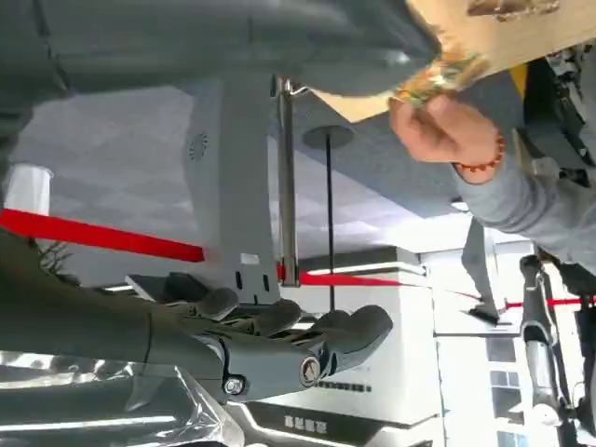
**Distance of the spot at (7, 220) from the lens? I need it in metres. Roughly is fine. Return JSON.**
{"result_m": 0.75}

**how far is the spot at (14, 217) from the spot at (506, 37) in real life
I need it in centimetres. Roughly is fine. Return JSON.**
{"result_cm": 86}

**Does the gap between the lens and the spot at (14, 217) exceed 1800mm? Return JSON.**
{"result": false}

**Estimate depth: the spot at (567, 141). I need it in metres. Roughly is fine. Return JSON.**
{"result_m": 0.83}

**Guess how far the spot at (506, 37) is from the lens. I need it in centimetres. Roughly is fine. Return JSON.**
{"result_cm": 44}

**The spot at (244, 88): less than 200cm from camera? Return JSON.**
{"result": true}

